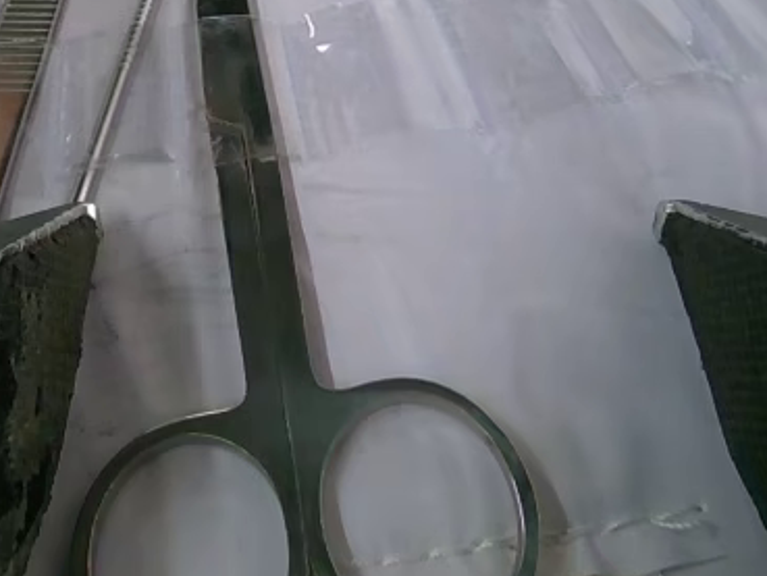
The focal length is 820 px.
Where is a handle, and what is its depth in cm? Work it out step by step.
Location: (350, 406)
Opposite edges: (308, 534), (534, 502)
Size in pixels = sqrt((534 - 308)^2 + (534 - 502)^2) = 228 px
Actual size: about 2.3 cm
Depth = focal length * actual size / size in pixels = 820 * 2.3 / 228 = 8.3 cm
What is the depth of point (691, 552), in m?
0.078
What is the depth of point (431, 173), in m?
0.108
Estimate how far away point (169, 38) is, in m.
0.125
